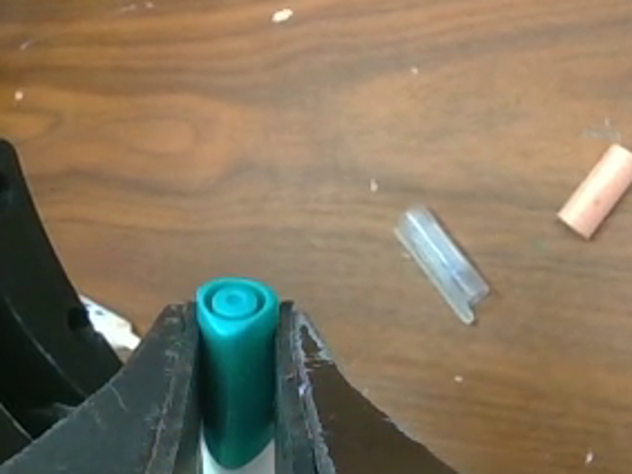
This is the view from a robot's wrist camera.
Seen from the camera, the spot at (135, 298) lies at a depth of 38.0cm.
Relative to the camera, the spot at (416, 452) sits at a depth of 8.9cm.
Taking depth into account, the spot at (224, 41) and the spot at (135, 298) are 11.9cm apart.
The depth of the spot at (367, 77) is 34.9cm.
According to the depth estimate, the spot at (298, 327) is 13.6cm from the camera.
